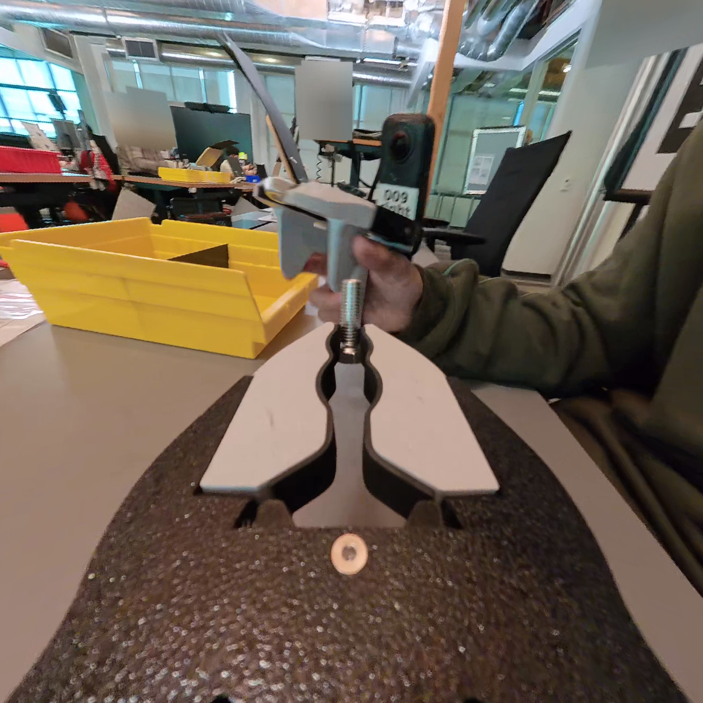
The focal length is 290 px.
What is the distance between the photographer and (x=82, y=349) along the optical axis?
31.9 centimetres

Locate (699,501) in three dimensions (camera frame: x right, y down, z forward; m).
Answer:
(0.225, 0.097, 0.191)

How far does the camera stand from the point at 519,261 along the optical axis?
3802mm

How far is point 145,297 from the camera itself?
0.303 meters

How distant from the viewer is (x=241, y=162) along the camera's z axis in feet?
14.052

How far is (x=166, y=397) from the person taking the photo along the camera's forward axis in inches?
10.44

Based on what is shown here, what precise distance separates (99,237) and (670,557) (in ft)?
2.162

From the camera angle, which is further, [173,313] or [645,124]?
[645,124]

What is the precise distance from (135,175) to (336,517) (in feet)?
12.927

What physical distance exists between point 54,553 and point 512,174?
1470 millimetres

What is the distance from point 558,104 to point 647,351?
4211 mm

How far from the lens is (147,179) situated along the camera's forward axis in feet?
8.766

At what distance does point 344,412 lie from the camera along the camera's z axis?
0.268 meters

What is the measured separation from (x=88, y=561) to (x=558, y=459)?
1.042 ft

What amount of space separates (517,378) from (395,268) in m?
0.197

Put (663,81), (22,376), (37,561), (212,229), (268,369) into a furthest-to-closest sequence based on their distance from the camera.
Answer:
(663,81), (212,229), (22,376), (37,561), (268,369)

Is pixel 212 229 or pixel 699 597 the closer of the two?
pixel 699 597

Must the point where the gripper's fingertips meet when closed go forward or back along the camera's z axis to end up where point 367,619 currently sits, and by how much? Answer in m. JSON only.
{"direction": "back", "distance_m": 0.101}

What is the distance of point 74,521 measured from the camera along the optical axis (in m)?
0.169

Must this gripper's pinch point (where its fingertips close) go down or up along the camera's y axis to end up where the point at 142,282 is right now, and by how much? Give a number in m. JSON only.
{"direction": "up", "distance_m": 0.057}

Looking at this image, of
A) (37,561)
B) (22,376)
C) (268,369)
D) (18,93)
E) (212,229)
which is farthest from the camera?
(18,93)

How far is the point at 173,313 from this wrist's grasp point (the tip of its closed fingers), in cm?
25.0

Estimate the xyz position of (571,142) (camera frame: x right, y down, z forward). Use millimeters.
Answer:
(2319, -2200, 3111)

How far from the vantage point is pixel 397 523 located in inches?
7.25

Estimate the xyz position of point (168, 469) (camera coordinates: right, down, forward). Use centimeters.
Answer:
(-4.1, 2.7, 6.6)

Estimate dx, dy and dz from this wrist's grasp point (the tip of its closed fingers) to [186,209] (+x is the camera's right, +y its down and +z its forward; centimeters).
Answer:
(-42.7, -35.8, 62.4)
